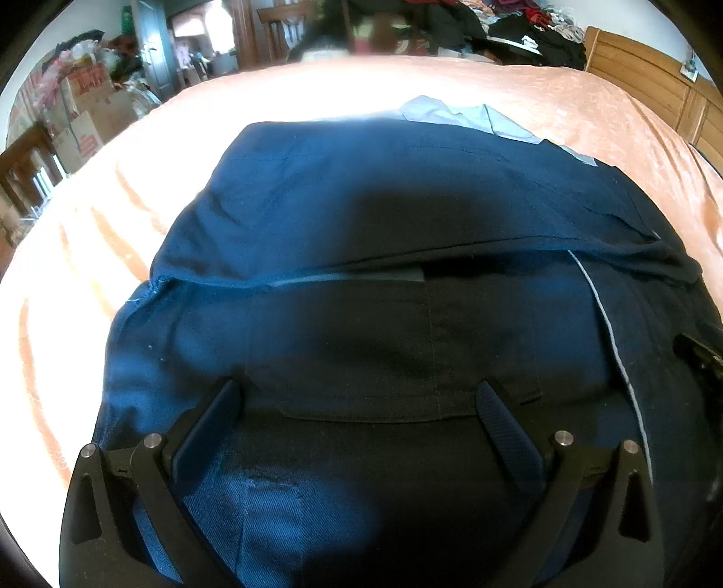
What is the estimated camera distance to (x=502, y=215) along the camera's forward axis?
0.117 meters

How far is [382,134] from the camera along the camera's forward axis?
0.553 ft

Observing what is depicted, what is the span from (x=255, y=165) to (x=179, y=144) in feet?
0.893

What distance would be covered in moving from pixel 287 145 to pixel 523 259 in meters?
0.168

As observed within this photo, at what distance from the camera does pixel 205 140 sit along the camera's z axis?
0.285m

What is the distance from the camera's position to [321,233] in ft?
0.401

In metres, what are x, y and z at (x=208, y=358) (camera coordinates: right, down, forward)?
(-0.064, 0.028, 0.102)

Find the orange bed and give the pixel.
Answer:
(113, 217)

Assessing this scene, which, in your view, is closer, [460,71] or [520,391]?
[520,391]

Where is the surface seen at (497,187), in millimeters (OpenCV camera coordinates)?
(75, -58, 130)

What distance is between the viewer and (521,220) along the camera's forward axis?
4.53 inches

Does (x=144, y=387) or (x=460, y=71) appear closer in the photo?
(x=144, y=387)

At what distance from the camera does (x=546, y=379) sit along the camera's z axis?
3.72 inches

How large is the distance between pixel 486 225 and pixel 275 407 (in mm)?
117

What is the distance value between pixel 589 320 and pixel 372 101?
15.13 inches

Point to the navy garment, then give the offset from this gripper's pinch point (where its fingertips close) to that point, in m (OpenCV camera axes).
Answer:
(384, 217), offset (0.011, -0.069, -0.007)

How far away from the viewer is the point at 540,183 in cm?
14.9

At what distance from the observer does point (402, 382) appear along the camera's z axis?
0.098 m

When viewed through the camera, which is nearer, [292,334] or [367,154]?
[292,334]
